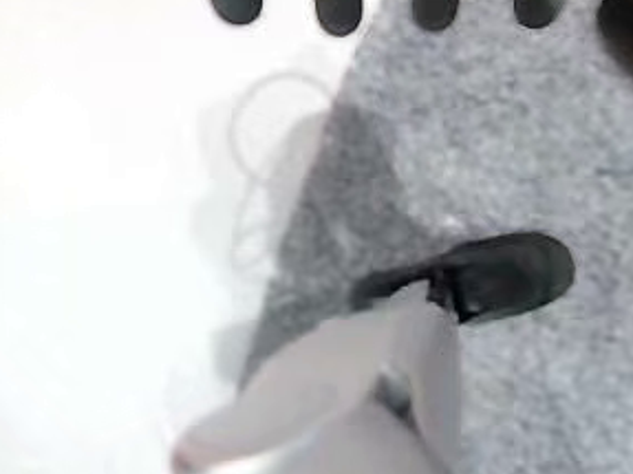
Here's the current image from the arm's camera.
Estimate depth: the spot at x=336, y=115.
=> around 25.3 inches
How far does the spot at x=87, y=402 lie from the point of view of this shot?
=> around 27.7 inches
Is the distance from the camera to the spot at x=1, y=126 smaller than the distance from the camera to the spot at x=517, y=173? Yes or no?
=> no
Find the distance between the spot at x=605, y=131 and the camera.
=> around 23.4 inches
